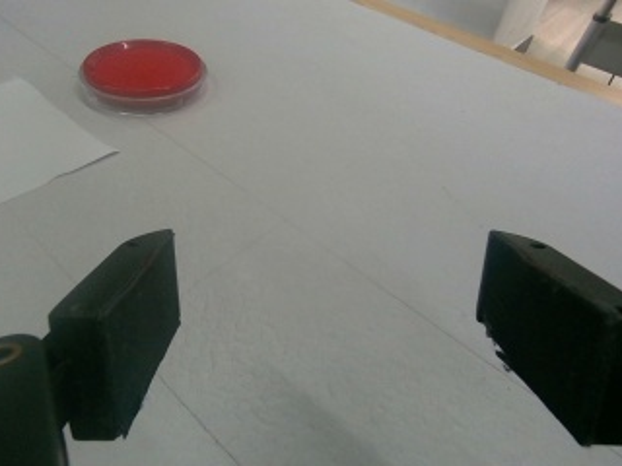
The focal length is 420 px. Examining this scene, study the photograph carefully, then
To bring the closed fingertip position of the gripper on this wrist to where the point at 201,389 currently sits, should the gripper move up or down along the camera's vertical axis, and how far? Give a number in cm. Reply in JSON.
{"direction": "down", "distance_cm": 4.6}

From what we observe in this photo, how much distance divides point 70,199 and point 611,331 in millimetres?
210

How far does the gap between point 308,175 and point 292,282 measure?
75mm

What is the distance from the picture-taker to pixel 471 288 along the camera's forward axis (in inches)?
7.62

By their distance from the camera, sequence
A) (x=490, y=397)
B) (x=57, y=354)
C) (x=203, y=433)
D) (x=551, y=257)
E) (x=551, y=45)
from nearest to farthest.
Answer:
(x=57, y=354), (x=551, y=257), (x=203, y=433), (x=490, y=397), (x=551, y=45)

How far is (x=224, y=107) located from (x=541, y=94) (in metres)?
0.25

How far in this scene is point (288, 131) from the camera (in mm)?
262

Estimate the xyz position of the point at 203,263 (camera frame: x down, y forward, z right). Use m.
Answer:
(0.013, 0.182, -0.047)

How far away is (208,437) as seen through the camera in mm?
133

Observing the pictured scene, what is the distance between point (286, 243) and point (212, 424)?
0.283ft

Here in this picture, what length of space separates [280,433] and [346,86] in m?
0.25

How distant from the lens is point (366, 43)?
372 mm

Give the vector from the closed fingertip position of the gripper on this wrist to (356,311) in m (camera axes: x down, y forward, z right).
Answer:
(0.024, 0.063, 0.015)

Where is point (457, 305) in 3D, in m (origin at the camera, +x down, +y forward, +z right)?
(0.031, 0.185, 0.063)

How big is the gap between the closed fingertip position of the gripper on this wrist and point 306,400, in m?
0.06

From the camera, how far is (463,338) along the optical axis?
0.17 m

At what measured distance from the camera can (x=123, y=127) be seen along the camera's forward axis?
242 millimetres

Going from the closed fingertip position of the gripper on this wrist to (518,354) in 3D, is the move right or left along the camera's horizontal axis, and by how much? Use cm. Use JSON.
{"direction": "right", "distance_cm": 3.9}

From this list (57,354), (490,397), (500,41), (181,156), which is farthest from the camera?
(500,41)

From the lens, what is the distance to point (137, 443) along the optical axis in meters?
0.13

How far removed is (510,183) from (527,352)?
0.632 ft

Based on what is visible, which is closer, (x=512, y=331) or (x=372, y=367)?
(x=512, y=331)

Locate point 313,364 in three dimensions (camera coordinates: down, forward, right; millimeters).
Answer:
(49, 157, 1)

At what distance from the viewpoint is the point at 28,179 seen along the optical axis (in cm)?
20.1

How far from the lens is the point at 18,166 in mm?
208

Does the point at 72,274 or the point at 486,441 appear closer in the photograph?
the point at 486,441

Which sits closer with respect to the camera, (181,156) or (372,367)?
(372,367)
